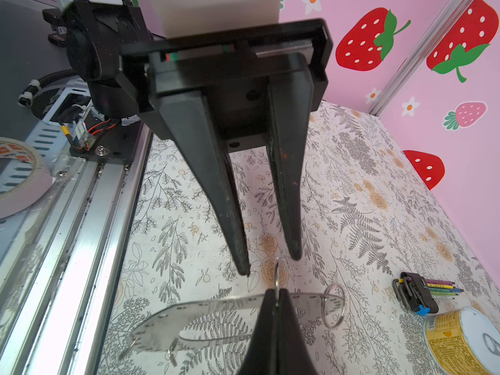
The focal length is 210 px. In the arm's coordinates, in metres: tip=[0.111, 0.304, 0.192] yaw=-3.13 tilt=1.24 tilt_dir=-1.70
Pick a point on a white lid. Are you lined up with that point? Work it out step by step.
White lid: pixel (486, 342)
Spot straight below the gripper: (207, 353)
Error right in the picture ≈ 0.353 m
Error up in the picture ≈ 0.015 m
Picture right, in the arm's axes = (cos(yaw), sin(yaw)) = (cos(-3.13), sin(-3.13)) = (-1.000, -0.012)
Picture up, in the arm's axes = (-sin(yaw), cos(yaw)) = (0.012, -1.000)
Move = error right × picture right + error up × picture up = 0.353 × (-1.000, -0.012) + 0.015 × (0.012, -1.000) = (-0.353, -0.019) m
Goal = tip + move = (0.111, 0.304) + (-0.353, -0.019) = (-0.242, 0.285) m
Distance to move = √((-0.353)² + (-0.019)²) = 0.354 m
Lined up (within 0.02 m)? 0.354 ≥ 0.02, so no
